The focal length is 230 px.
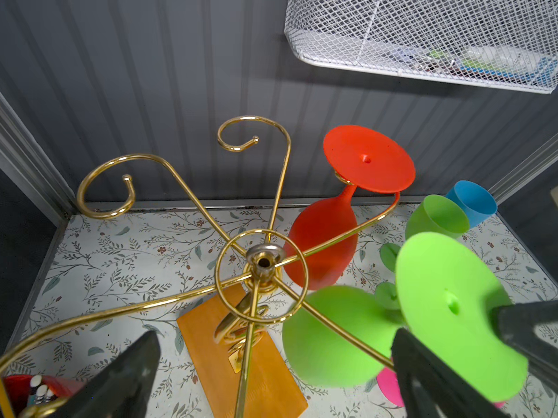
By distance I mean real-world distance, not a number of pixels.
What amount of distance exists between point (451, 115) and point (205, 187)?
0.572 metres

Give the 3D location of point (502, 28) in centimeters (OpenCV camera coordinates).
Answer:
(30.9, -23.4, 33.1)

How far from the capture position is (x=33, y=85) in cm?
34.4

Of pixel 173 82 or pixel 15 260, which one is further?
pixel 15 260

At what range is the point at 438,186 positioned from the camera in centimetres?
71.8

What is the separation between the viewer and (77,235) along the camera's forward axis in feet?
1.511

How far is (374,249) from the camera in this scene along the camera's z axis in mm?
563

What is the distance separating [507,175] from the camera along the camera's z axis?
73.0 cm

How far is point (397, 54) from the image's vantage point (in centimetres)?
30.6

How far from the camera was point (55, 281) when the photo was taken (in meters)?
0.407

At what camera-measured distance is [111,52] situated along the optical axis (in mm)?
330

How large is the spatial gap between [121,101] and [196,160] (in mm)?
157

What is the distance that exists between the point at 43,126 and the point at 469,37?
672mm

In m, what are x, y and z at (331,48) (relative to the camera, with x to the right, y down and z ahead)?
(0.056, -0.160, 0.251)

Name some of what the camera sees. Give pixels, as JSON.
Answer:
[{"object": "green wine glass", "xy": [331, 336]}, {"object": "red wine glass", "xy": [367, 160]}, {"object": "hub", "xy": [262, 260]}]

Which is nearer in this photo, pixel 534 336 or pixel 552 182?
pixel 534 336

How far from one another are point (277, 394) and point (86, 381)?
28.2cm

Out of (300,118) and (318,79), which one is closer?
(318,79)
